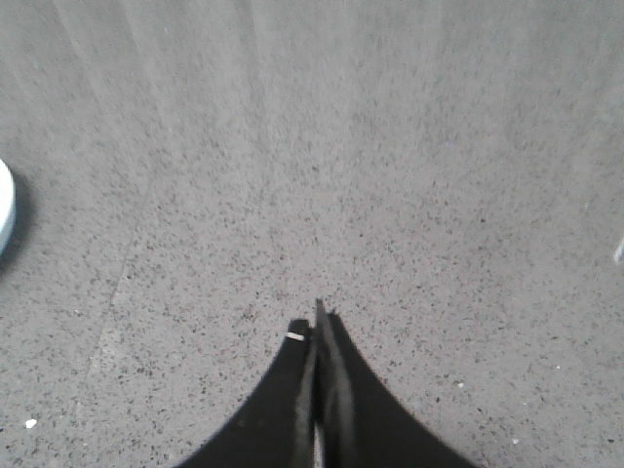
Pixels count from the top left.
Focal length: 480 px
**What's the spatial distance between the point at (114, 433) and the point at (57, 28)?
A) 773 mm B) 473 mm C) 1265 mm**
B

**From this vantage point, how far off is the point at (172, 280)?
A) 611 mm B) 300 mm**
B

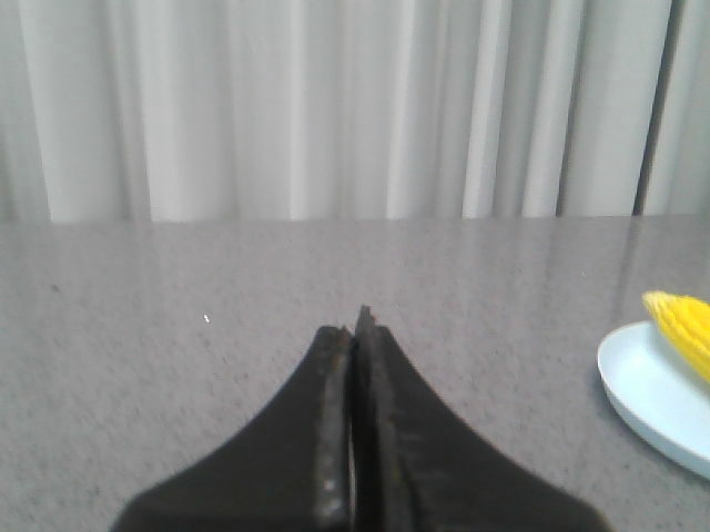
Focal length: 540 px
**What's the spatial distance between the point at (424, 304) and the point at (245, 283)?
A) 110 mm B) 42 mm C) 68 mm D) 178 mm**
D

**From this vantage point, how far off is the point at (245, 283)?
A) 376 mm B) 782 mm C) 1129 mm D) 542 mm**
D

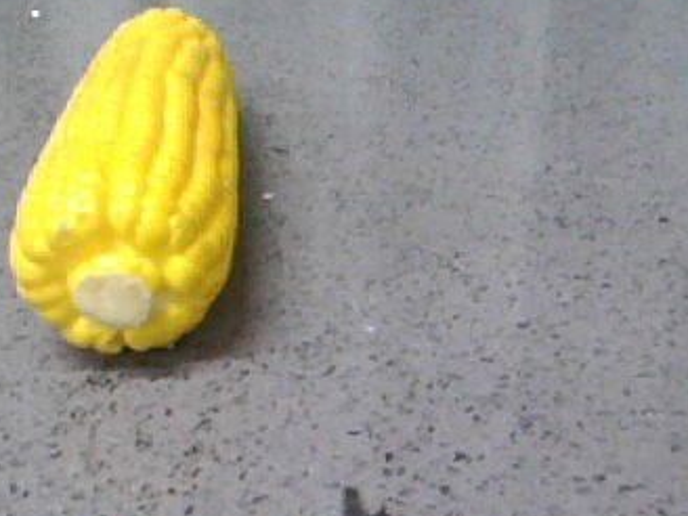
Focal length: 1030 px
**What's the spatial distance between the point at (261, 263) and the point at (504, 202)?
A) 79 mm B) 120 mm**
A

**From this vantage point, how far off is the point at (489, 231)?
A) 157 mm B) 299 mm C) 572 mm D) 82 mm**
B

